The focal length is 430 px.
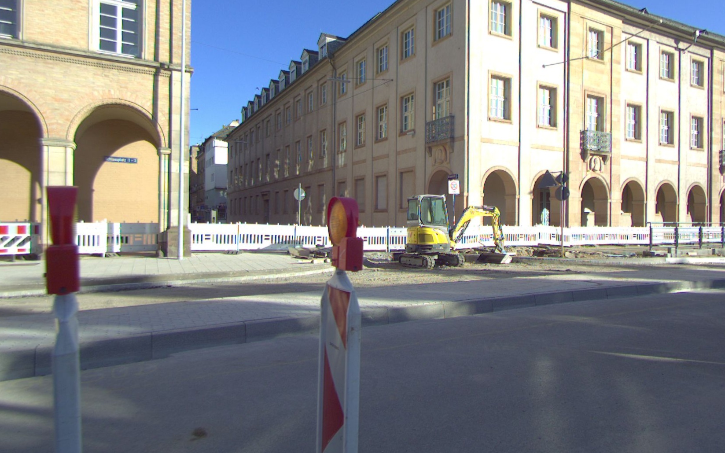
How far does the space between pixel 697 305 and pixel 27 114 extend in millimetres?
19447

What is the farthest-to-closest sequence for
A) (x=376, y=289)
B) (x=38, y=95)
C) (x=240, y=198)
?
1. (x=240, y=198)
2. (x=38, y=95)
3. (x=376, y=289)

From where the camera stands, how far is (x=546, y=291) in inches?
306

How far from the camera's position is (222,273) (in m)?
11.2

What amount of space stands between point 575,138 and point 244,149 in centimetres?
4303

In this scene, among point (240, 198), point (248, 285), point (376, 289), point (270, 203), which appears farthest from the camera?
point (240, 198)

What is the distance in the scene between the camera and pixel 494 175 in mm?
24809

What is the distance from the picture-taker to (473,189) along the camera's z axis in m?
20.4

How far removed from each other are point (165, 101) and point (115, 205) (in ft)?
15.6

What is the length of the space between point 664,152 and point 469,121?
16.0 metres

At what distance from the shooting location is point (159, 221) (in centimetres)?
1407

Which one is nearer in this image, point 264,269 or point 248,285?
point 248,285

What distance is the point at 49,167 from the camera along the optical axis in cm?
1265

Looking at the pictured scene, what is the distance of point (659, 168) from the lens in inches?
1075

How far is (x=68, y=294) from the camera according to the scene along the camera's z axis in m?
8.75

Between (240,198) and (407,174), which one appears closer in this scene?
(407,174)

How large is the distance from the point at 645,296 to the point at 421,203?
7.70 m

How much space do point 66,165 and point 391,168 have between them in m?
16.4

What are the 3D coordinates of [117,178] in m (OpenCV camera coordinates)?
(-9.12, -1.72, 16.21)

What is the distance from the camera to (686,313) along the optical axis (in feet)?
22.2

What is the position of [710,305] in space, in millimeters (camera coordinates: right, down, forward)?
(6053, 1319, 7501)

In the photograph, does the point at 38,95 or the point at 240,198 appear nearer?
the point at 38,95

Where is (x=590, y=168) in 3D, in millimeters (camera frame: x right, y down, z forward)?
(12851, -3133, 24137)
